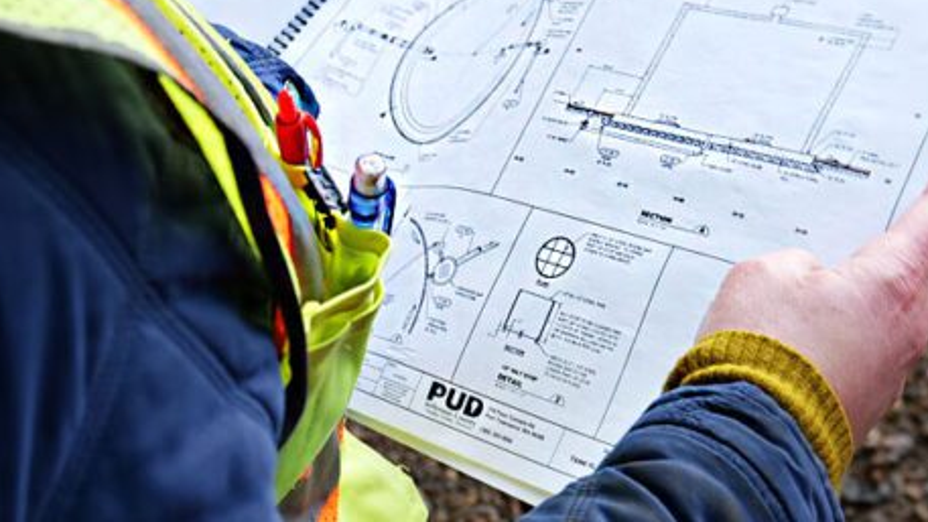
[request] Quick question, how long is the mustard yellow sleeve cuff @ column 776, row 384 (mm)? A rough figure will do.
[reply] 85 millimeters.
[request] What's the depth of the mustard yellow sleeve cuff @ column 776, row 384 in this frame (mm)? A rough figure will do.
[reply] 840 millimeters.
